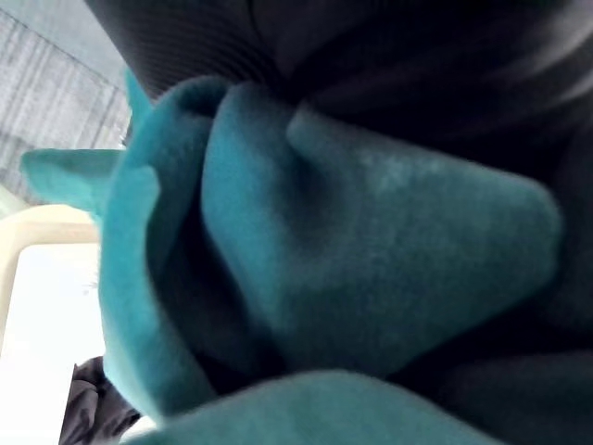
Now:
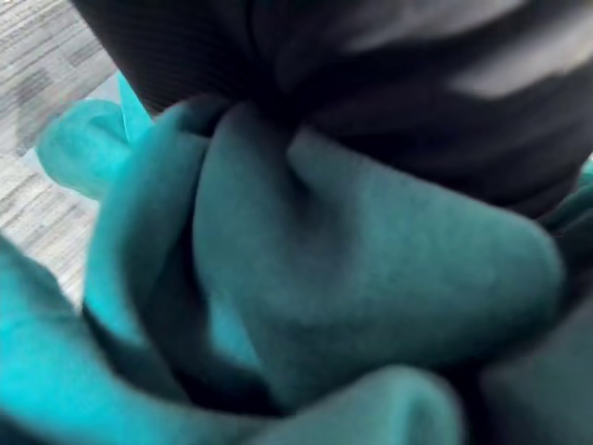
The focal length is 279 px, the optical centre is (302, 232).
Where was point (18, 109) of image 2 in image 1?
out of view
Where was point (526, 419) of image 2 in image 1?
on the gripper
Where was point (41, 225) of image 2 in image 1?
out of view
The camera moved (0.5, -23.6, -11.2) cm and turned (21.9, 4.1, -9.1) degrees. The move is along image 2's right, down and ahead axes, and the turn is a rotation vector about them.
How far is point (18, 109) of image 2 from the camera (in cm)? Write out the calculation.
In image 1: out of view, so can't triangulate
Depth by eye ≈ 55.1 cm
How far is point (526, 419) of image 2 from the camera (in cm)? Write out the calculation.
In image 1: it moves with the camera, so can't triangulate
Depth by eye ≈ 4.7 cm
